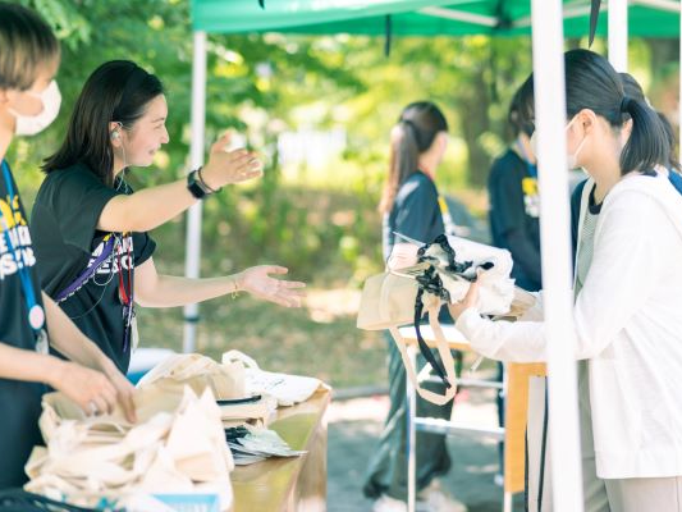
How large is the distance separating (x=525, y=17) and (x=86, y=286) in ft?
13.6

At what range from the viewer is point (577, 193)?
298cm

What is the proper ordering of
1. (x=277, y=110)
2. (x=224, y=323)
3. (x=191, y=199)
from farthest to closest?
(x=277, y=110), (x=224, y=323), (x=191, y=199)

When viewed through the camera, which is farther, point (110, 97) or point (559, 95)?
point (110, 97)

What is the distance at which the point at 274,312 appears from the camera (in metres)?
10.2

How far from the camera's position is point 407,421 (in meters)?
4.72

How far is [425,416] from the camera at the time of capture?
495 centimetres

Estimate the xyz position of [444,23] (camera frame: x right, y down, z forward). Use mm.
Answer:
(619, -1387, 6417)

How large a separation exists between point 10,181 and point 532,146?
4.29 feet

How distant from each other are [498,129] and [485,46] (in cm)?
389

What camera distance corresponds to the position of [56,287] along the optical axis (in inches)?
108

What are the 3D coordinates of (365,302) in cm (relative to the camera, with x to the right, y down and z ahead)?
(6, 12, 279)

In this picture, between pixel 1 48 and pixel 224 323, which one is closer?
pixel 1 48

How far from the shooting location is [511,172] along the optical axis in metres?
5.20

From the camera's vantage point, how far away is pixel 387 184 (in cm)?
490

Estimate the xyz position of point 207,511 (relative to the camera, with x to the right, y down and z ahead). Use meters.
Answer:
(-0.25, 0.47, 1.99)

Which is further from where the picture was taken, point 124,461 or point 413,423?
point 413,423

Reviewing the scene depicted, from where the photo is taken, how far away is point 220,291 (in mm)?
3089

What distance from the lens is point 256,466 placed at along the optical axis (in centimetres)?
262

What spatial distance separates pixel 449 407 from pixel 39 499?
3.14 metres

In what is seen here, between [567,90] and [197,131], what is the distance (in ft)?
10.9

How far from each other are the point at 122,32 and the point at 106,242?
3898 mm

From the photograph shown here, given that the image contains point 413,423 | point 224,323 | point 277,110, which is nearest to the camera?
point 413,423
